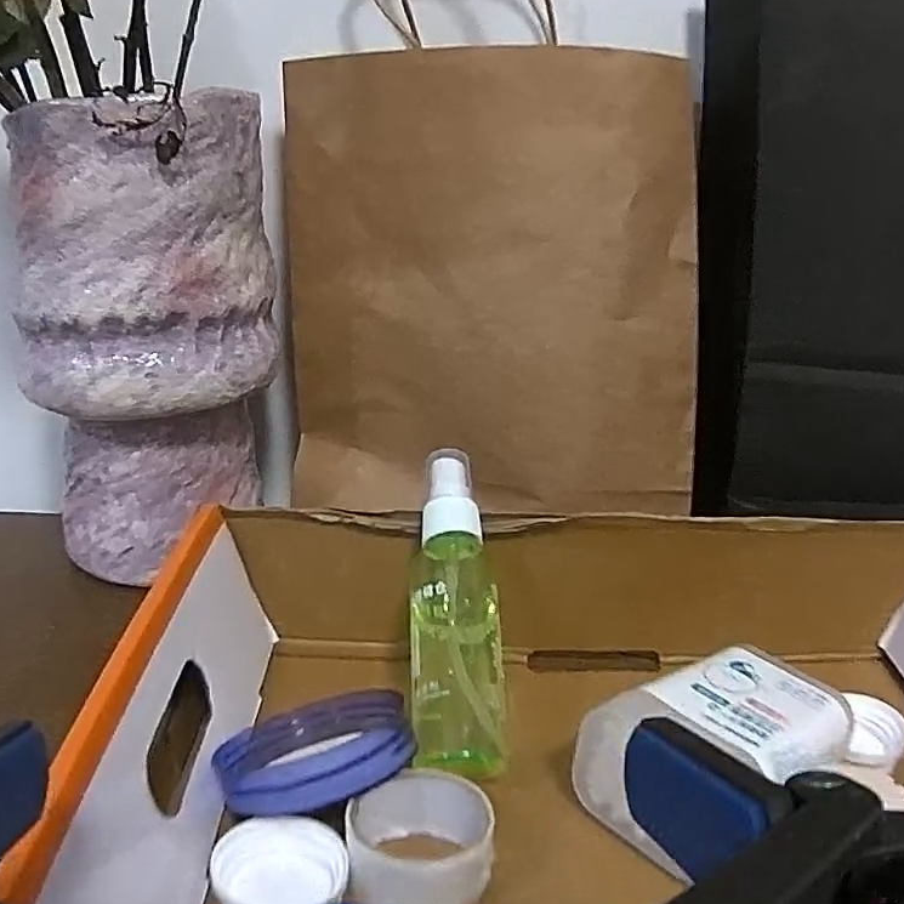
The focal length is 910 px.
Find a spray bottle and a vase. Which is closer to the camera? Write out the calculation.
Spray bottle: at (456, 606), depth ≈ 31.6 cm
Vase: at (147, 277), depth ≈ 38.0 cm
Depths: 31.6 < 38.0
Closer to the camera: spray bottle
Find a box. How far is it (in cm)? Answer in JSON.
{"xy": [268, 606], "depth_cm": 38.3}
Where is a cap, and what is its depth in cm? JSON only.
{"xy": [450, 479], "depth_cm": 35.4}
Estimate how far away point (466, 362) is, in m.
0.433
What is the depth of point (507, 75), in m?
0.392
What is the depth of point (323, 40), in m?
0.446
